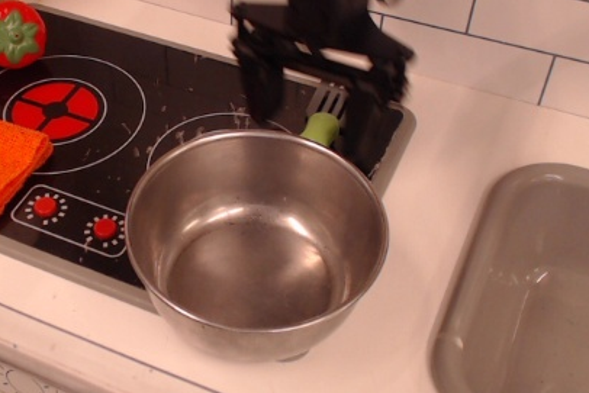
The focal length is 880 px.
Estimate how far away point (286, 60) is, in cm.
46.9
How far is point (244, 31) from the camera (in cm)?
47.8
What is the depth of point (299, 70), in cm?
46.8
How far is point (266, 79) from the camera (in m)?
0.481
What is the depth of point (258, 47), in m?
0.468
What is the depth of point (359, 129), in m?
0.459
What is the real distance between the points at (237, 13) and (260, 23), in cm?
1.5
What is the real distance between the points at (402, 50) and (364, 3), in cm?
3.9
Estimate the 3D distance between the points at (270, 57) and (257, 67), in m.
0.010
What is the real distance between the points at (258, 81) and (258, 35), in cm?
2.5
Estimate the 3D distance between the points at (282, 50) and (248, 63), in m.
0.019
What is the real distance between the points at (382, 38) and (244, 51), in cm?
7.3
